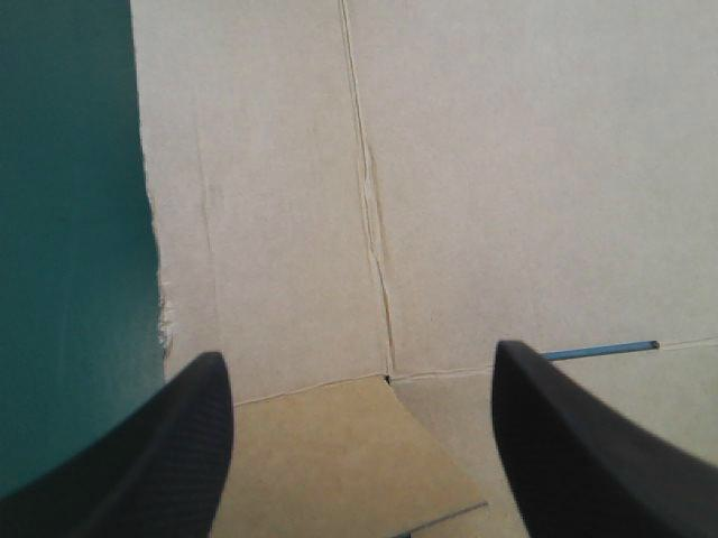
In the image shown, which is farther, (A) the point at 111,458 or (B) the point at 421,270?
(B) the point at 421,270

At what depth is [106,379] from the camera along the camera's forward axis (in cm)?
27.3

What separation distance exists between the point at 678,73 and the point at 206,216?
229mm

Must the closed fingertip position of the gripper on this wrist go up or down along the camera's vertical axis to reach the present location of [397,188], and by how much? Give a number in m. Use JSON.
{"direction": "up", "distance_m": 0.057}

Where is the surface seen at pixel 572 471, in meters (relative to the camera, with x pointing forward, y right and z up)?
(0.081, 0.032, -0.033)

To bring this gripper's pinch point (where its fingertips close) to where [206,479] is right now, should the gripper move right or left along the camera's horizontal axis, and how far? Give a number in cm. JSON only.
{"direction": "left", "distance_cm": 2.8}

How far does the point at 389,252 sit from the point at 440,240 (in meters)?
0.02

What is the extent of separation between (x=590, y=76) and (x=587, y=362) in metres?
0.13

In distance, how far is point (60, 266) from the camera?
27.9cm

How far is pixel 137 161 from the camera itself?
0.925 ft

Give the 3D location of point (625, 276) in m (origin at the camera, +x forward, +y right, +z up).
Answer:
(0.248, 0.120, -0.015)

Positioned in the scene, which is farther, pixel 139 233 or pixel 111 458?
pixel 139 233

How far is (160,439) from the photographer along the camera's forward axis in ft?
0.27

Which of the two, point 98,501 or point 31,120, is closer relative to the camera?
point 98,501

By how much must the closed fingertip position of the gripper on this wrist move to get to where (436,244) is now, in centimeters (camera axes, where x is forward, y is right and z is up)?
(13.9, 3.7, 3.0)

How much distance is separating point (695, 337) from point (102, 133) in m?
0.29

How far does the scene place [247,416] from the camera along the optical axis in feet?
0.83

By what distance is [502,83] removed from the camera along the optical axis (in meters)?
0.26

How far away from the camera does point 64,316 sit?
0.28 meters

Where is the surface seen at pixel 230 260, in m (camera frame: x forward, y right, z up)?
(0.271, -0.061, -0.009)

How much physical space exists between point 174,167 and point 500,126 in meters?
0.16

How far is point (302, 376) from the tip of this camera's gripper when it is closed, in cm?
14.8

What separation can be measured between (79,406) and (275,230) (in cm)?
12.8

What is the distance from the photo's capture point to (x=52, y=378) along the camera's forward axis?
0.900ft

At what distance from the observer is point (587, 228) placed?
25.2cm
